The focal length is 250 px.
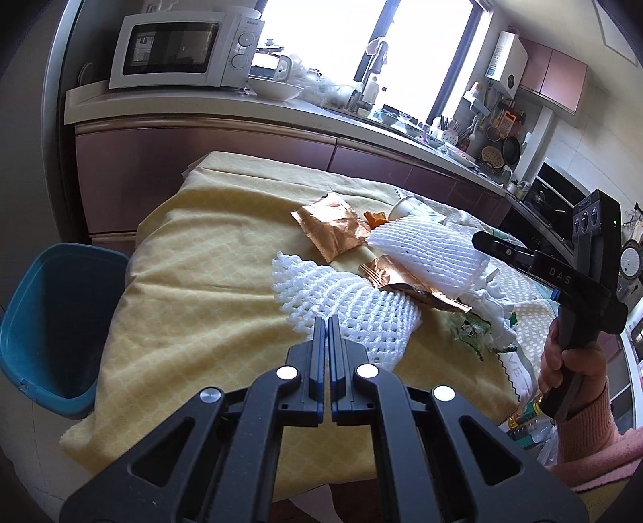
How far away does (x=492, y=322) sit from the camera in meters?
0.210

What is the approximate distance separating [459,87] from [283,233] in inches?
75.36

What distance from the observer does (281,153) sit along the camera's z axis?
0.601m

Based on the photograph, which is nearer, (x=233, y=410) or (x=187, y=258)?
(x=233, y=410)

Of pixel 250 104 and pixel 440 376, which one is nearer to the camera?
pixel 440 376

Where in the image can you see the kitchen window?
(406, 44)

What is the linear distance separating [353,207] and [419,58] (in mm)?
1575

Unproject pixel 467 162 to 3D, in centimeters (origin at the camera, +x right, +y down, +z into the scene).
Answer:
(81.0, -55.4, 115.2)

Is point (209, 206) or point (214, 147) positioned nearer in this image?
point (209, 206)

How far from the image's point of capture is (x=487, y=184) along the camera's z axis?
113.9 cm

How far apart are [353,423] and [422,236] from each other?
0.669ft

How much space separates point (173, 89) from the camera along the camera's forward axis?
47.0 cm

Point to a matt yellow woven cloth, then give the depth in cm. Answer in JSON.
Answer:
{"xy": [193, 289], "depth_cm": 16.7}

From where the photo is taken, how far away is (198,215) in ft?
0.760

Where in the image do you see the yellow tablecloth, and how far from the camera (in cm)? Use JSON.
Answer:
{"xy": [209, 257], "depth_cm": 19.7}

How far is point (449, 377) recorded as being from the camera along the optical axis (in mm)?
177

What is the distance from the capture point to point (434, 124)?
1.465 metres

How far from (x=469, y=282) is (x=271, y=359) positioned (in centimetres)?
17.8

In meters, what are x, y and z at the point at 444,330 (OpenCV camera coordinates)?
(0.119, 0.070, 0.219)

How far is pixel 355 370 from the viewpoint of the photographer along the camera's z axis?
0.079 metres
